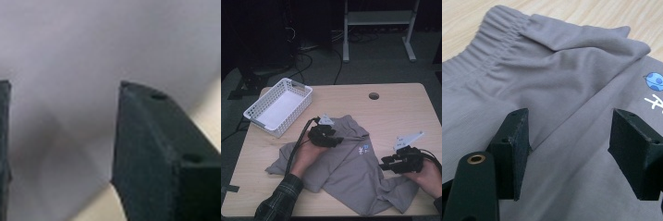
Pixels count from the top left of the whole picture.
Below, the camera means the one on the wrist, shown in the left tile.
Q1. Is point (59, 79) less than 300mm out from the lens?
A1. yes

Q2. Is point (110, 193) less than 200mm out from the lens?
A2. yes

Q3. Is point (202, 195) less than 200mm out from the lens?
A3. yes

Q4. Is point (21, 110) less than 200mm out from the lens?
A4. yes

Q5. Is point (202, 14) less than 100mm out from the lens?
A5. no

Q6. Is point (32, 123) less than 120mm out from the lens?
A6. no

